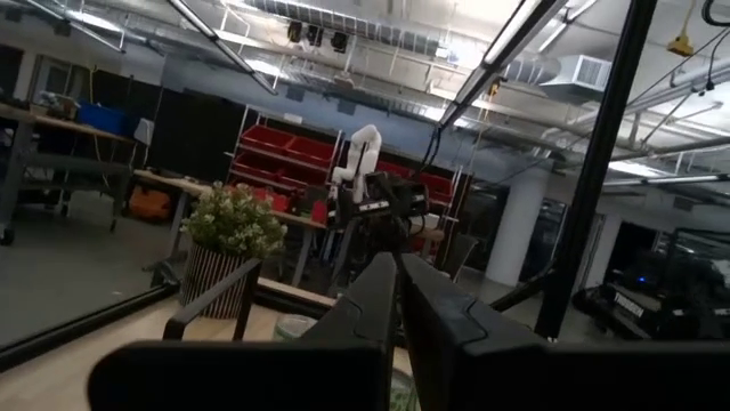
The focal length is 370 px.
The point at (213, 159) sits 351 centimeters from the camera.
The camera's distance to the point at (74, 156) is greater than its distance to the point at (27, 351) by 289 centimeters.
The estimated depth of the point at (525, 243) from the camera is 425 centimeters.
